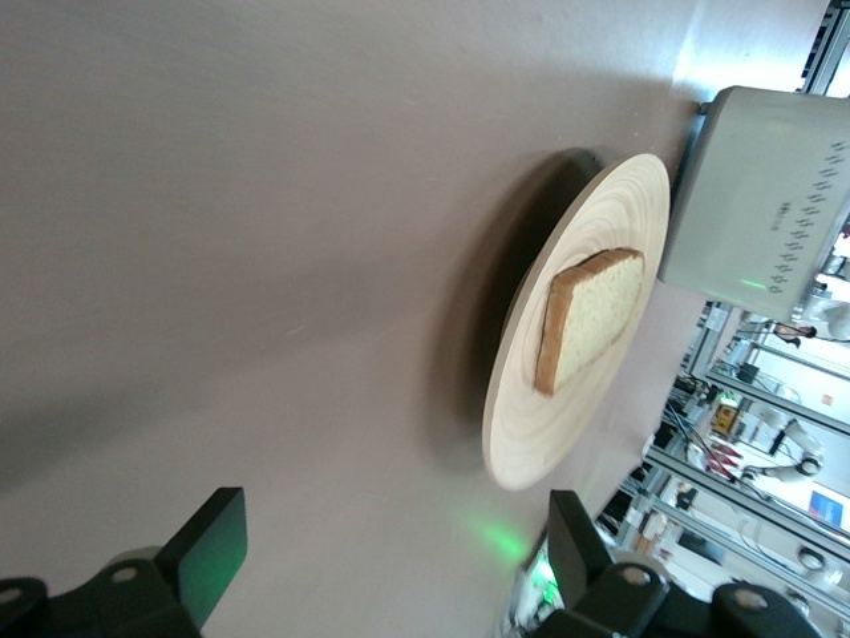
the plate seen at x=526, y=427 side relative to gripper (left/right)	right
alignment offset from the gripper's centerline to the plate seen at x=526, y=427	9.4cm right, then 5.1cm down
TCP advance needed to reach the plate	27.9cm
